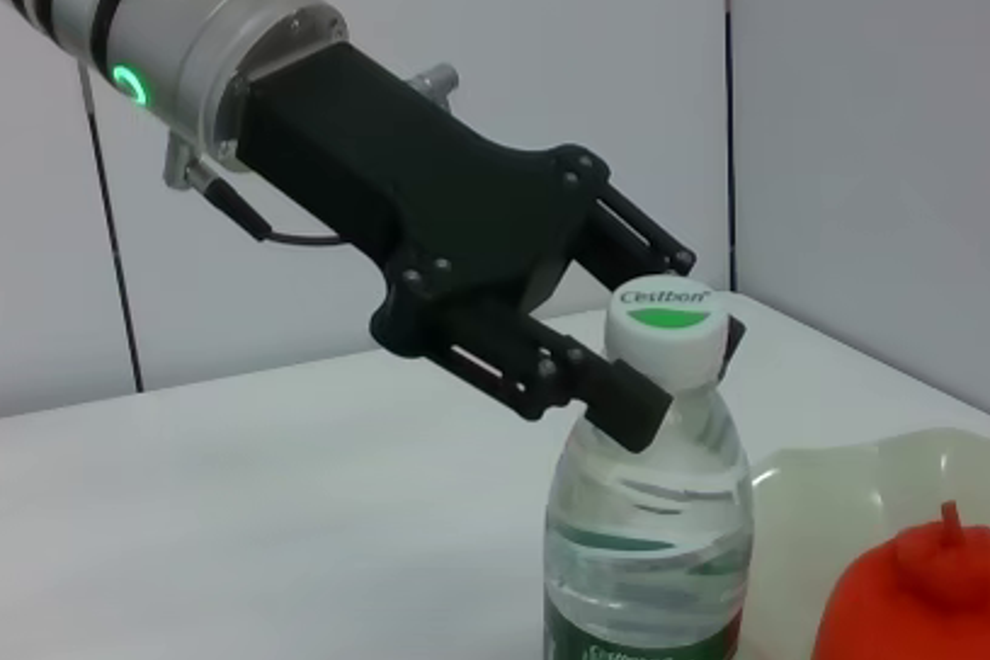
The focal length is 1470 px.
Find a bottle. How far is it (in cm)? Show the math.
Location: (651, 612)
Opposite edges: (544, 549), (750, 552)
Span in the image = √((750 − 544)² + (552 − 549)²) = 206 px
Real span ≈ 6.2 cm
Depth = focal length × real span ÷ span in the image = 1470 × 6.2 ÷ 206 = 44.2 cm
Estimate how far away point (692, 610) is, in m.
0.429
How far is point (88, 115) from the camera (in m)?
0.829
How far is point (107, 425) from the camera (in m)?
0.826
